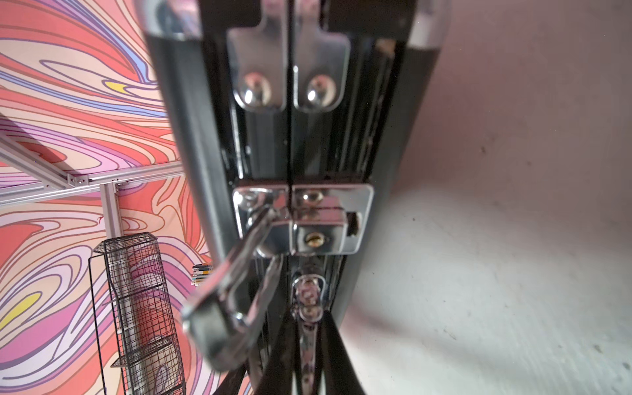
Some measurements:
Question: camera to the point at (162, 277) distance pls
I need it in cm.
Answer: Looks like 60.0 cm.

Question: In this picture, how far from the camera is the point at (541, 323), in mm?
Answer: About 92 mm from the camera.

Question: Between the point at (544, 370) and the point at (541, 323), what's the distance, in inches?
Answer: Just about 0.8 in.

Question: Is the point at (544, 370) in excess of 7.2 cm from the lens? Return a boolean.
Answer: true

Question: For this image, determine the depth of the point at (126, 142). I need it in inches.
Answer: It's roughly 21.9 in from the lens.

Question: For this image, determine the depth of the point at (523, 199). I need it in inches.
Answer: Depth: 3.5 in.

